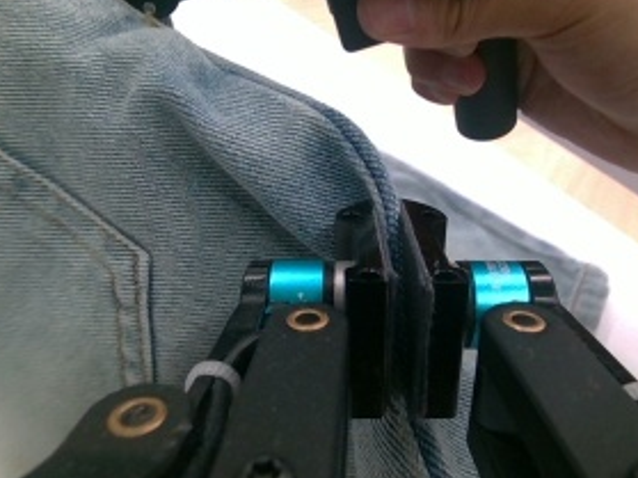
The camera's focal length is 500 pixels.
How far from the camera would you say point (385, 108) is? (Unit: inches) 15.4 in.
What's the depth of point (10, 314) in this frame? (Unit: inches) 6.3 in.
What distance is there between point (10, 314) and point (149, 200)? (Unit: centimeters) 7.1 cm.
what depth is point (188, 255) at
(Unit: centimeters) 13.0 cm.
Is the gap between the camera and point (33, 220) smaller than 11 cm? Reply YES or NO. NO.
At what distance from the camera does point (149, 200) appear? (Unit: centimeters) 12.9 cm.
